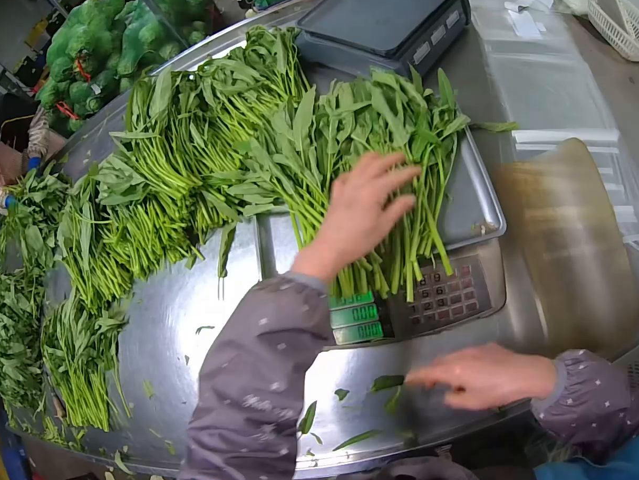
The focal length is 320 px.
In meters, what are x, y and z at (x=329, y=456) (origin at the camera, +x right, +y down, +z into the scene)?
(0.003, 0.365, 0.459)

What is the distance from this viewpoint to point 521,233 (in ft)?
1.548

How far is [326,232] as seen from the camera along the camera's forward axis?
31.9cm

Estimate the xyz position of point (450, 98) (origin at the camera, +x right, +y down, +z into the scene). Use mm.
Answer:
(195, -219, 435)

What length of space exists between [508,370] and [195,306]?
0.551 metres

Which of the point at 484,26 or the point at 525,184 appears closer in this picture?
the point at 525,184

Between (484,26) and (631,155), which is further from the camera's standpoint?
(484,26)

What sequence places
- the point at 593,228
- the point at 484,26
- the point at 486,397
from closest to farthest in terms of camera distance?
1. the point at 486,397
2. the point at 593,228
3. the point at 484,26

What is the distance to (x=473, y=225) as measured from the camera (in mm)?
387

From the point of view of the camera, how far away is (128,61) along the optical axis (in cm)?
135.1

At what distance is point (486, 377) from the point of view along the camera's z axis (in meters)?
0.262

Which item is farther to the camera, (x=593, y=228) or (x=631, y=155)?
(x=631, y=155)

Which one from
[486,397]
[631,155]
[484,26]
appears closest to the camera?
[486,397]

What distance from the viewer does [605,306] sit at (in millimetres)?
350

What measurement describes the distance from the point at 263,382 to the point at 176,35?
6.023 ft

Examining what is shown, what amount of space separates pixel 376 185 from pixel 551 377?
262mm

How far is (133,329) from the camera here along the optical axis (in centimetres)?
64.6

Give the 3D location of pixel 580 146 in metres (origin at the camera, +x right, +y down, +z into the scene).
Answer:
(0.427, -0.157, 0.389)

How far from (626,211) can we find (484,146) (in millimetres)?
321

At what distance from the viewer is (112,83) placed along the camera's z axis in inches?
56.27

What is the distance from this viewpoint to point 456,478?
0.216 m

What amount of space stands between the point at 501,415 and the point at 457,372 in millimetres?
240

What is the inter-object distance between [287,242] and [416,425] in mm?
340
